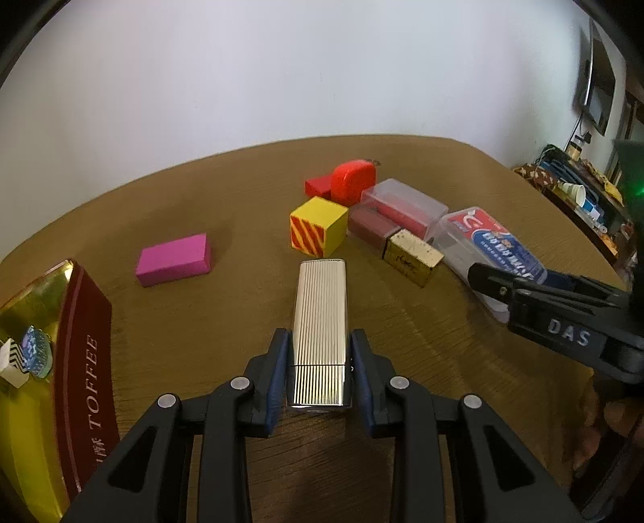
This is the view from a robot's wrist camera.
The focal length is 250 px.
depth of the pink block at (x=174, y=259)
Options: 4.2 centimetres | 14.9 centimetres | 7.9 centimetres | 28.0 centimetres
14.9 centimetres
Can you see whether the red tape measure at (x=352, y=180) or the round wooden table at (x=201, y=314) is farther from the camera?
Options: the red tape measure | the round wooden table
the red tape measure
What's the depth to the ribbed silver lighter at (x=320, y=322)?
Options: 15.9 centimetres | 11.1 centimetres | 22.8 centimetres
11.1 centimetres
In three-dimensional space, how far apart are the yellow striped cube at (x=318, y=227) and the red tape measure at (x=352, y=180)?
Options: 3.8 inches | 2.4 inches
2.4 inches
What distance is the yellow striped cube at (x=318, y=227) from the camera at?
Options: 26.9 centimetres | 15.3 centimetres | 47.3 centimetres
15.3 centimetres
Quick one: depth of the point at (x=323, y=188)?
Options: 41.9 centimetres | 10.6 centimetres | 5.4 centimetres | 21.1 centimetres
21.1 centimetres
